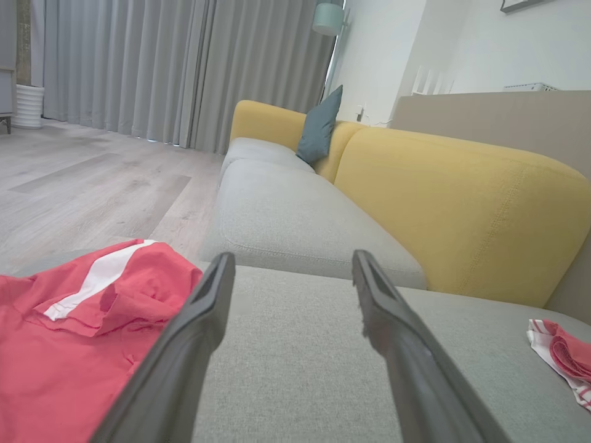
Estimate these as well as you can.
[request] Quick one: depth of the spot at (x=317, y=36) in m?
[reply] Roughly 3.49 m from the viewpoint.
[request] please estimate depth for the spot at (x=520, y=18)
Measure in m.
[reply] Close to 1.40 m.
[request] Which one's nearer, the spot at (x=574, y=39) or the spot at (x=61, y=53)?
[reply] I'd say the spot at (x=574, y=39).
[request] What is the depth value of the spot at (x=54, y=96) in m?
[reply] The spot at (x=54, y=96) sits about 3.22 m away.
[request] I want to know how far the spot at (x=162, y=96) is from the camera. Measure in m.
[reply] Roughly 3.40 m from the viewpoint.
